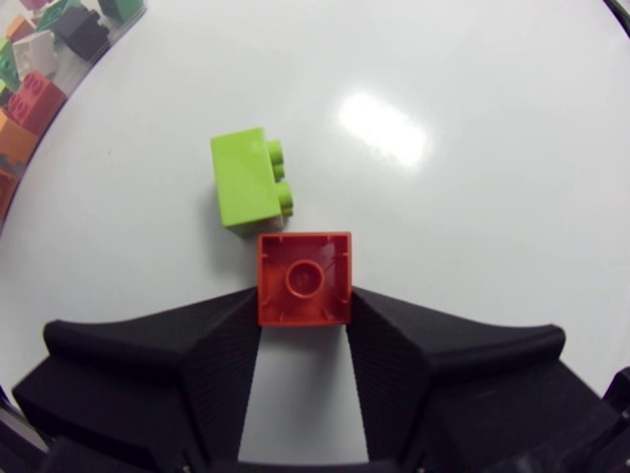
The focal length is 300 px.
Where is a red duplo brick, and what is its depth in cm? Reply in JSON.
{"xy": [305, 277], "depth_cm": 10.0}
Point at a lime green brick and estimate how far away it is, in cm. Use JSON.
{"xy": [247, 178], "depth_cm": 9.4}
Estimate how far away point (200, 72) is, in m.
0.136
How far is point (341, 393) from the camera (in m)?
0.110
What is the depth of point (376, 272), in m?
0.121
